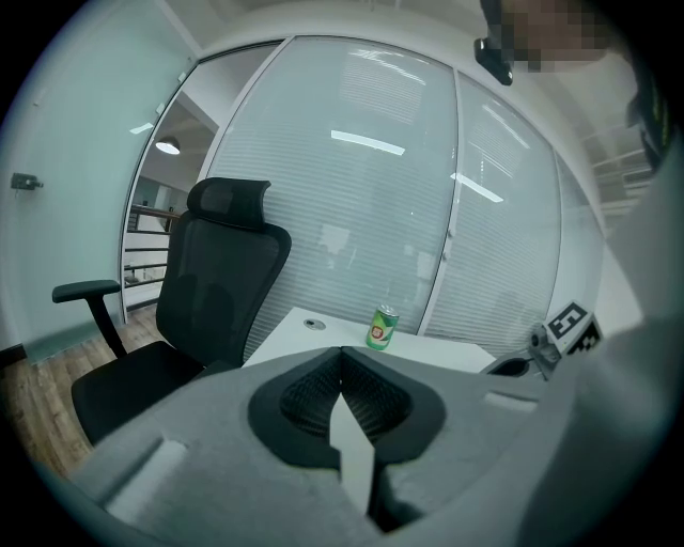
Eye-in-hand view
pixel (316,310) distance from lens - 61.2cm
pixel (348,150) distance from lens - 54.5cm
pixel (438,222) distance from lens - 57.5cm
pixel (311,286) distance from lens - 60.3cm
pixel (319,307) distance from lens - 61.1cm
pixel (450,170) distance from lens - 54.9cm
camera depth of pixel (478,359) - 43.1cm
pixel (319,307) to pixel (316,310) straight line - 1.6cm
